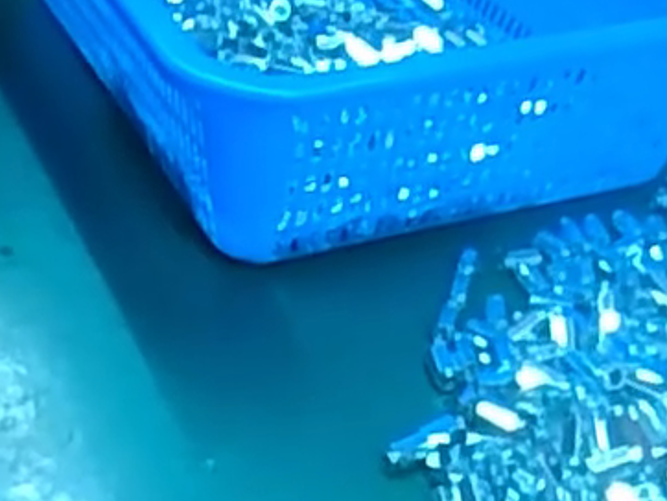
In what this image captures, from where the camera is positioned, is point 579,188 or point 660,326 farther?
point 579,188

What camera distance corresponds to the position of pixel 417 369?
575 mm

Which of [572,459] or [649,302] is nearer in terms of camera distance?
[572,459]

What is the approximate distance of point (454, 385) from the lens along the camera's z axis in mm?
560

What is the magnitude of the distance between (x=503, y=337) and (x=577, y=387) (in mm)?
57

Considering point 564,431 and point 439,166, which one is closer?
point 564,431

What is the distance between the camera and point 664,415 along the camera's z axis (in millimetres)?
518

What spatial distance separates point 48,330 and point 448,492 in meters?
0.202

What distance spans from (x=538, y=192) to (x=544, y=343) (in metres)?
0.130

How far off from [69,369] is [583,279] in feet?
0.877

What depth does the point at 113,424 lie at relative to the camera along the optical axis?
0.521 meters

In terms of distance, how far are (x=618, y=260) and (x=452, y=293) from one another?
101 mm

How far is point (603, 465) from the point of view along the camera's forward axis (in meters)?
0.496

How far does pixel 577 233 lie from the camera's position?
675 millimetres

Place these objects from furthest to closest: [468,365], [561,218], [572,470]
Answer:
[561,218] > [468,365] > [572,470]

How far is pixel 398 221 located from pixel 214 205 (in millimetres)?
105

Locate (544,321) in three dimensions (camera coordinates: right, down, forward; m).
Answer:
(0.100, 0.033, 0.589)

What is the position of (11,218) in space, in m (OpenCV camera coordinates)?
(-0.171, -0.017, 0.628)

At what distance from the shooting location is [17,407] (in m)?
0.514

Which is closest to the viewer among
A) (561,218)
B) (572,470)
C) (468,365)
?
(572,470)

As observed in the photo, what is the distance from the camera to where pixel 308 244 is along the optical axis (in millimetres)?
615

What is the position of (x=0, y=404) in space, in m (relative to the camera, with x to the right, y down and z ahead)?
(-0.143, 0.067, 0.513)

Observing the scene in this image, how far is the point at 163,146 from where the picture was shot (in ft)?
2.091
